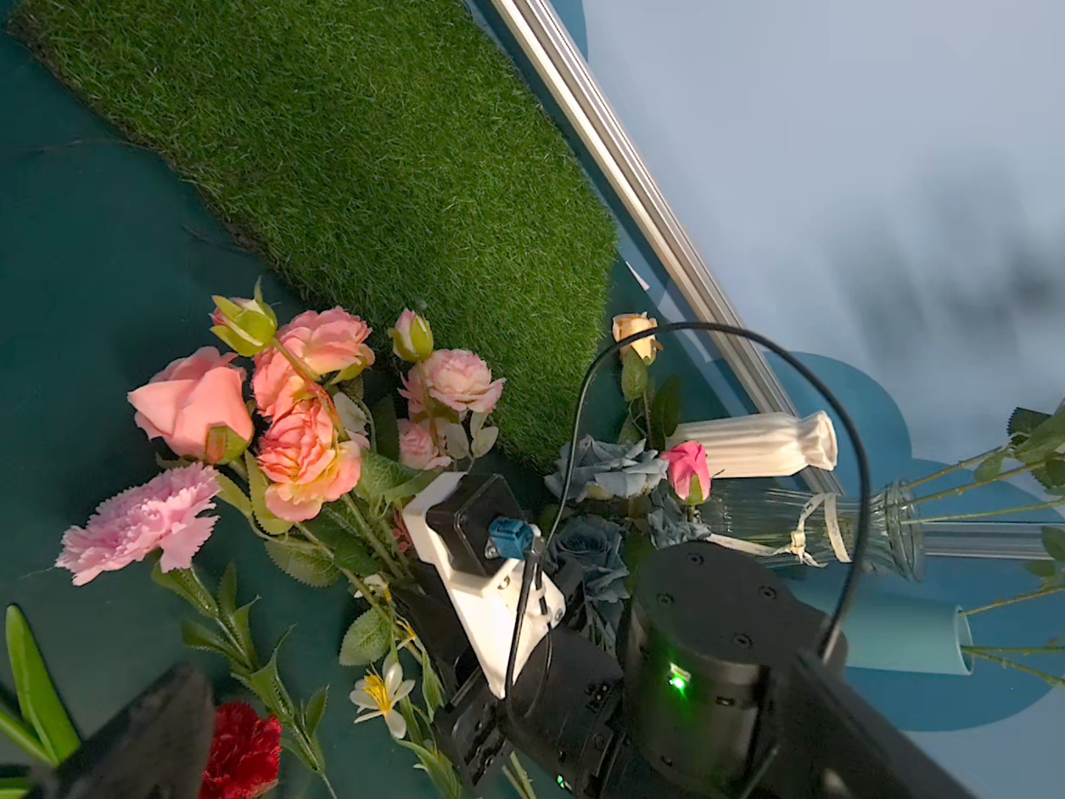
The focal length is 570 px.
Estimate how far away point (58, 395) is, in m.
0.280
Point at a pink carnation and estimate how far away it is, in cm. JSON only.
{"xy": [144, 520], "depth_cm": 25.2}
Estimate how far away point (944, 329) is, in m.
0.595
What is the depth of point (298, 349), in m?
0.295
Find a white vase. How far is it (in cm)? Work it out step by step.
Location: (761, 445)
Edge pixels: (751, 415), (755, 477)
Size in the image = √((755 - 751)² + (477 - 415)²) = 62 px
Physical size ≈ 5.7 cm
Depth = focal length · physical size / size in the image = 570 · 5.7 / 62 = 52.4 cm
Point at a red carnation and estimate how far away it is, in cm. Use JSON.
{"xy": [235, 768], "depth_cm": 8.3}
